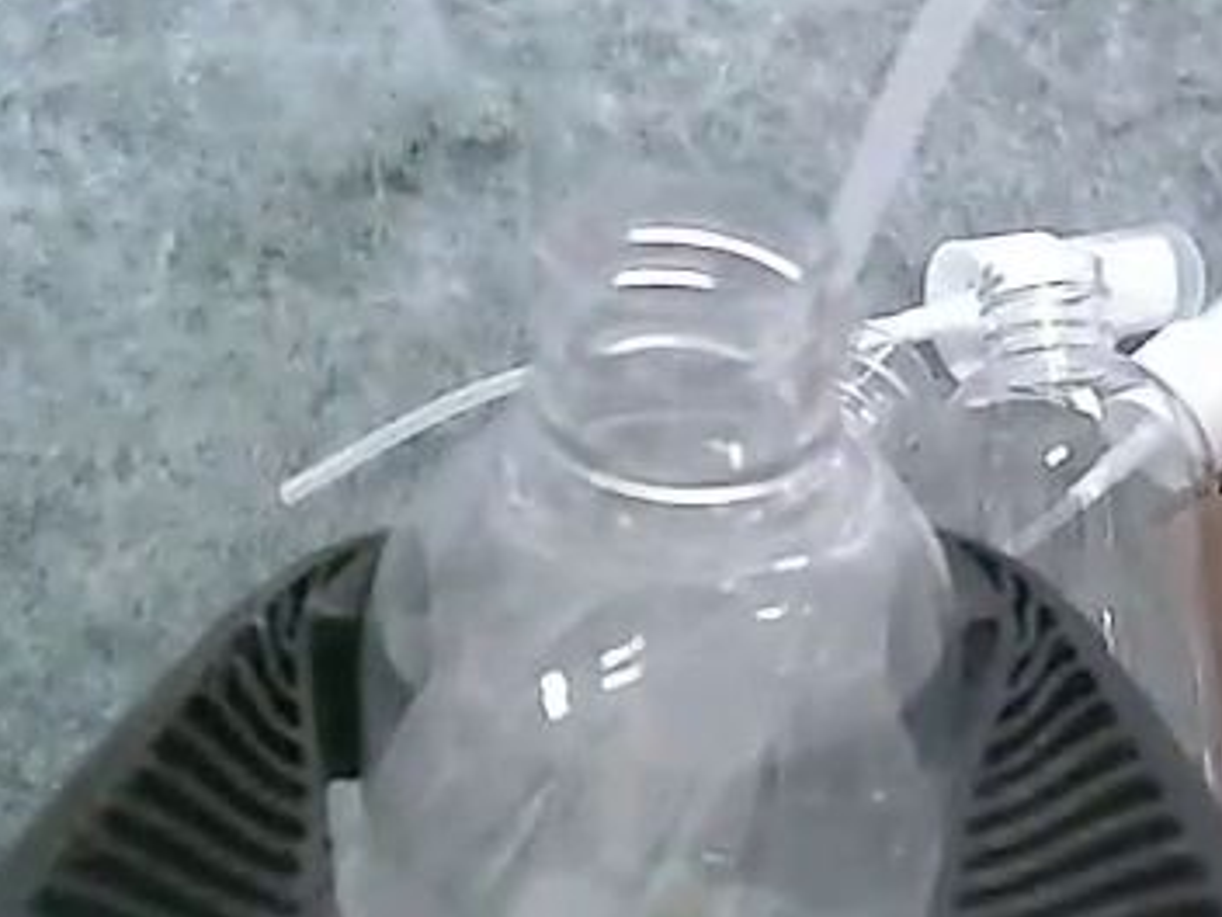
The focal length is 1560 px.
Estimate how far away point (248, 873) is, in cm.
9.3
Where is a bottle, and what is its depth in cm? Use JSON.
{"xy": [657, 748], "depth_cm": 12.1}
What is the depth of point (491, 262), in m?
0.234
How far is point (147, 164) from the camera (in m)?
0.226
